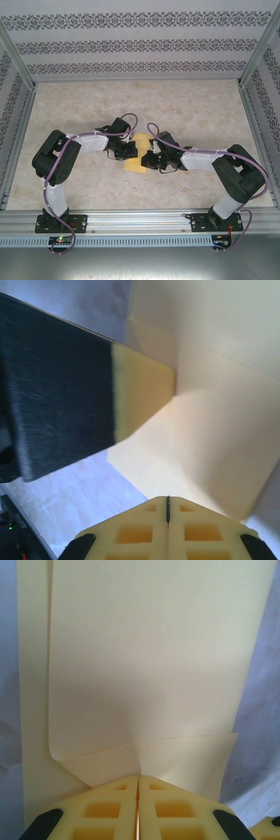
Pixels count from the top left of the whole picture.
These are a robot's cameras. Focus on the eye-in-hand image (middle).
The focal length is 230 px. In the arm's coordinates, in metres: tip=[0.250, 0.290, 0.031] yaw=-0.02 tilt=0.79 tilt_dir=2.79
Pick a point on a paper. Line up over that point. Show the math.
Paper: at (226, 419)
Where the gripper would land: (201, 488)
Error right in the picture ~ 0.011 m
Error up in the picture ~ 0.035 m
Picture right, in the arm's axes = (cos(yaw), sin(yaw)) = (cos(-0.02), sin(-0.02)) = (1.000, -0.020)
Picture up, in the arm's axes = (-sin(yaw), cos(yaw)) = (0.020, 1.000)
Move = error right * picture right + error up * picture up = 0.011 * (1.000, -0.020) + 0.035 * (0.020, 1.000) = (0.012, 0.035) m
New position = tip + move = (0.250, 0.290) + (0.012, 0.035) = (0.262, 0.325) m
Length of the move = sqrt(0.012**2 + 0.035**2) = 0.037 m
Already lined up (within 0.02 m)? 0.037 >= 0.02, so no
